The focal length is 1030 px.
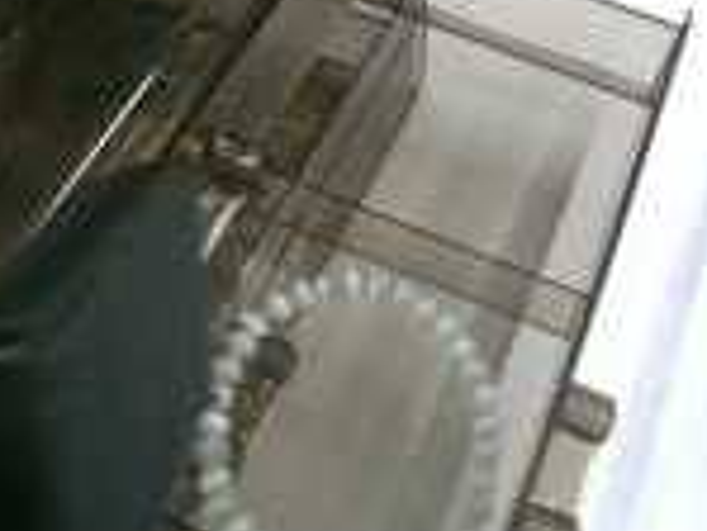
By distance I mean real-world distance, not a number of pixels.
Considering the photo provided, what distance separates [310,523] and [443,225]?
86 millimetres

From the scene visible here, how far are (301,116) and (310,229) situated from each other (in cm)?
4.0

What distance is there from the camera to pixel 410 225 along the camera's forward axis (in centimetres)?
27.1

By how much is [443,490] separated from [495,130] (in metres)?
0.108

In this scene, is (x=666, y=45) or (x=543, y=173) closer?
(x=666, y=45)

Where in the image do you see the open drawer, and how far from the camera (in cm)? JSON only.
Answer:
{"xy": [519, 192], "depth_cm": 28.0}

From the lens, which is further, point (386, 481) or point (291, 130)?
point (386, 481)

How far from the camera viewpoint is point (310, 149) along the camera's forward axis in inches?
8.81

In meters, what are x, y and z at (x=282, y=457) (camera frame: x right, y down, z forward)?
(-0.015, 0.043, 0.240)

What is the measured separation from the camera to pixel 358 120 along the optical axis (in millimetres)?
249

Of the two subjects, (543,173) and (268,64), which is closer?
(268,64)

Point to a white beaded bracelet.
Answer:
(367, 443)

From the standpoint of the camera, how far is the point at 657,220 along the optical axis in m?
0.275

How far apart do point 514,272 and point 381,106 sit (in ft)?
0.181

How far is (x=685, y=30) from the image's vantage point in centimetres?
22.8

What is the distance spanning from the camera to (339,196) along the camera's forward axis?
10.14 inches

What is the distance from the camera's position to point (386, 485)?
0.236 metres

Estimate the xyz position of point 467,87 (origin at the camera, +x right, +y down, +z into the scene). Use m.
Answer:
(0.034, -0.053, 0.301)

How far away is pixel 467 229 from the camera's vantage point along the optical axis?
27.4 centimetres
